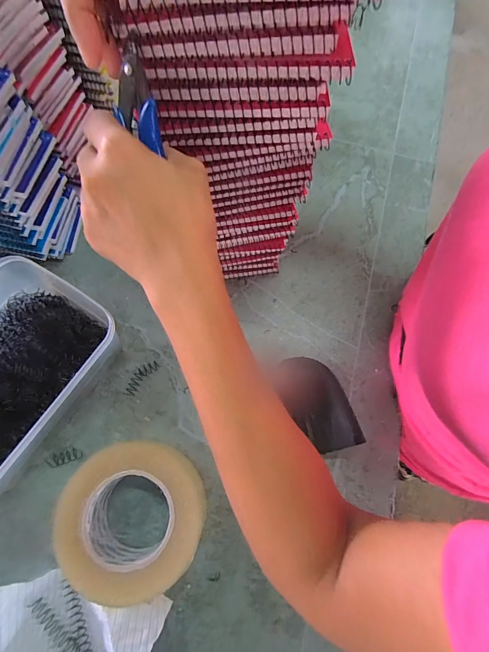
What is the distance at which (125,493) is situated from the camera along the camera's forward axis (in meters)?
0.347

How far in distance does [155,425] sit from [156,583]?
143mm

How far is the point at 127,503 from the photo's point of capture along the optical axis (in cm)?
34.3

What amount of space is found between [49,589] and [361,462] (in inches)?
13.58

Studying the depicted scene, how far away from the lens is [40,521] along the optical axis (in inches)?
13.31

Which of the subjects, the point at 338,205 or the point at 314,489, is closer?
the point at 314,489

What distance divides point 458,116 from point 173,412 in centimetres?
213.4

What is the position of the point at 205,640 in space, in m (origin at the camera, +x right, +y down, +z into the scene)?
(-0.038, 0.301, 0.308)

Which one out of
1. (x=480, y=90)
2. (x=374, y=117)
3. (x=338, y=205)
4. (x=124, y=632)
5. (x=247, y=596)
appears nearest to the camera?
(x=124, y=632)

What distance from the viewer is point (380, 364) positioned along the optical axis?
1.293 feet

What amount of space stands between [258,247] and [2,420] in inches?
12.84

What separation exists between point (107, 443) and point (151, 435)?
0.158 feet

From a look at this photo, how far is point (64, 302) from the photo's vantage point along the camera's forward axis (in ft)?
1.280

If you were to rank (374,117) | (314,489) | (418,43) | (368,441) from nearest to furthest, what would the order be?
1. (314,489)
2. (368,441)
3. (374,117)
4. (418,43)

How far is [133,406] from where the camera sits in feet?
1.220

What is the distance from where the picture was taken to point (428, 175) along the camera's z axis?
0.495m

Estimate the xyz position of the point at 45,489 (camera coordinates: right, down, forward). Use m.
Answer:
(-0.216, 0.177, 0.349)

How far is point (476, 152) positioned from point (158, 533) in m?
2.090

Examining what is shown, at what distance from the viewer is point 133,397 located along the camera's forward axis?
373 millimetres

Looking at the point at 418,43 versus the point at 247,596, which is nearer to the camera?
the point at 247,596

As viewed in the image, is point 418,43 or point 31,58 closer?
point 31,58

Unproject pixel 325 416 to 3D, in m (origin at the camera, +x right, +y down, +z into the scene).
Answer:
(0.085, 0.095, 0.338)

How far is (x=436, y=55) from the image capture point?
56.9cm
